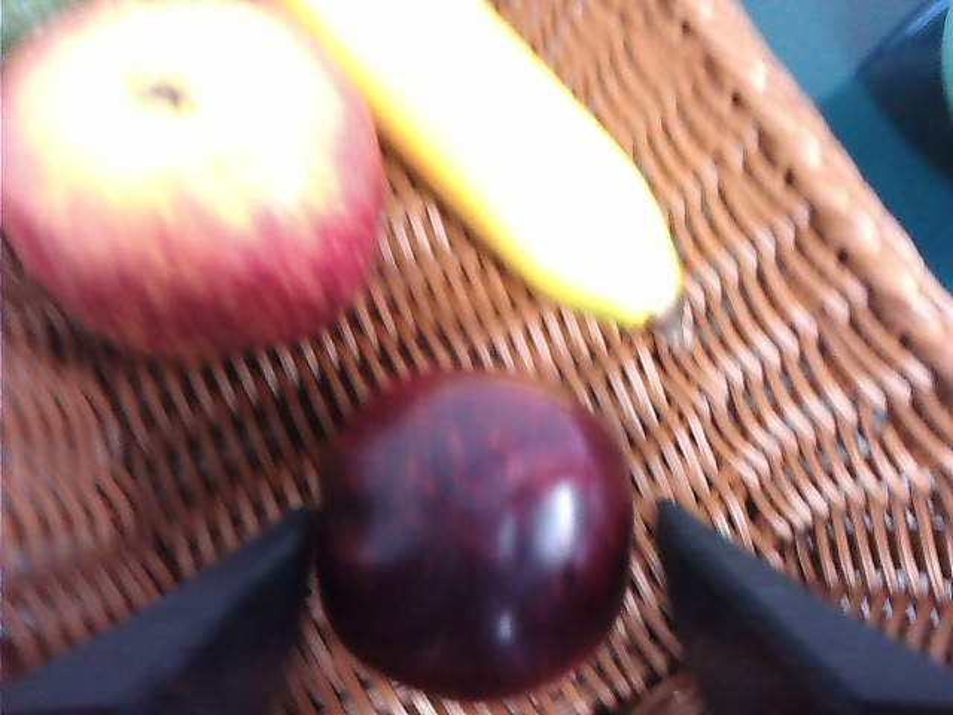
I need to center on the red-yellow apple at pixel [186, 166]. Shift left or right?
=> Should be left.
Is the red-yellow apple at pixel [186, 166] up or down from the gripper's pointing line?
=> For pointing at the red-yellow apple at pixel [186, 166], the required vertical shift in gripper coordinates is up.
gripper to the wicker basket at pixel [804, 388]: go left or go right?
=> Right, no doubt.
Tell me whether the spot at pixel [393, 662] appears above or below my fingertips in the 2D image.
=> The spot at pixel [393, 662] appears below the fingertips in the 2D image.
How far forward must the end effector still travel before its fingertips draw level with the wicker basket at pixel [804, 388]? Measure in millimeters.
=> 34 mm in the pointing direction.
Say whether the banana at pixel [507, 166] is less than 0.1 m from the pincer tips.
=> Yes
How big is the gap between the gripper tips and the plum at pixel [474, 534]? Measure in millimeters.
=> The fingertips are 24 mm from the plum at pixel [474, 534].
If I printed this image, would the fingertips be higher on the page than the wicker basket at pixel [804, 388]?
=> No.
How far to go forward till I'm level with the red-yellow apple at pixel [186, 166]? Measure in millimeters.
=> 8 mm.
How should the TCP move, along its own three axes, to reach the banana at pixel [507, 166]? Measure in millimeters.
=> Using the gripper's own axes, the move from the fingertips to the banana at pixel [507, 166] is 3 mm right, 59 mm up and 49 mm forward.
